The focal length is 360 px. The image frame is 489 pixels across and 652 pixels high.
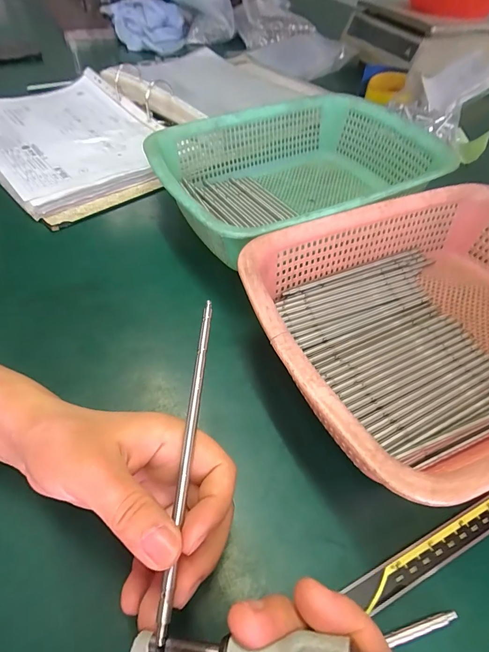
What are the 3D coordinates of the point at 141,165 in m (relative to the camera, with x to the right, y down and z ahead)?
(-0.133, -0.208, 0.461)

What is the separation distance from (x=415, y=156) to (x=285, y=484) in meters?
0.375

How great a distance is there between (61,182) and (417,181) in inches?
15.30

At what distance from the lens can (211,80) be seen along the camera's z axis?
70.0cm

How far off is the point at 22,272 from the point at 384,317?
1.144ft

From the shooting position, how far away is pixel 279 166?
0.495m

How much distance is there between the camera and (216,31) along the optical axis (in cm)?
85.8

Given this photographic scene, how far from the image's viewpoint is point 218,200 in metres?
0.428

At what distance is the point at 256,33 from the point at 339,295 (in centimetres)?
81.8

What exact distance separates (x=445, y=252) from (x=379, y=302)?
125 millimetres

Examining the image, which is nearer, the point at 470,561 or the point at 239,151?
the point at 470,561

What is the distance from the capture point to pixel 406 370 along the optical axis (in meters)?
0.280

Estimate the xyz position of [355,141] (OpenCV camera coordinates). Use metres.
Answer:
(0.147, -0.245, 0.475)

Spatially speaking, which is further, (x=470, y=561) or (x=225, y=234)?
(x=225, y=234)

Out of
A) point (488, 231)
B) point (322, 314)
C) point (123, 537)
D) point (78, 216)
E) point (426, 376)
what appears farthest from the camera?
point (78, 216)

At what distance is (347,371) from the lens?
0.276 meters

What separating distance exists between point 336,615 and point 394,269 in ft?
0.984

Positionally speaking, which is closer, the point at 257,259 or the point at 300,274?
the point at 257,259

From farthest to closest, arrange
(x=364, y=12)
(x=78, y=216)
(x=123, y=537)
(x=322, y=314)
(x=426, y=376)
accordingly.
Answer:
1. (x=364, y=12)
2. (x=78, y=216)
3. (x=322, y=314)
4. (x=426, y=376)
5. (x=123, y=537)

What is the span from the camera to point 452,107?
1.739 feet

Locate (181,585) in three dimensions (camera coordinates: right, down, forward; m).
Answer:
(-0.027, 0.108, 0.149)

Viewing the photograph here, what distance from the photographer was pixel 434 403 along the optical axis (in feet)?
0.853

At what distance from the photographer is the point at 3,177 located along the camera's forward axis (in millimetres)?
416
